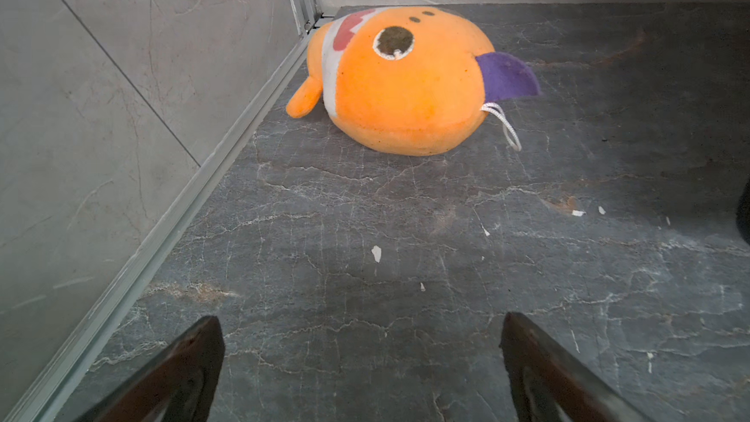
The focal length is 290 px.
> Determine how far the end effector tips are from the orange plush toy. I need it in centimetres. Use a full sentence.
Measured at the fingertips, my distance to the orange plush toy is 11.5 centimeters.
